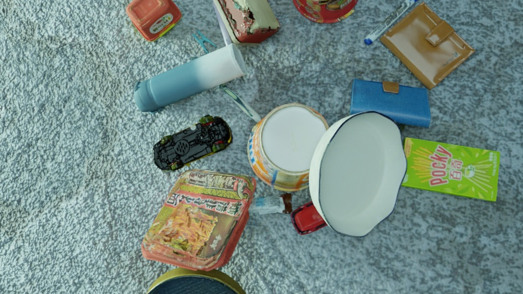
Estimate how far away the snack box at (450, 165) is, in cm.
92.6
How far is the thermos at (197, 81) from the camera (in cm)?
101.5
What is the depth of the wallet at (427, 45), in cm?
97.4
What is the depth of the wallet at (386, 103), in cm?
93.8
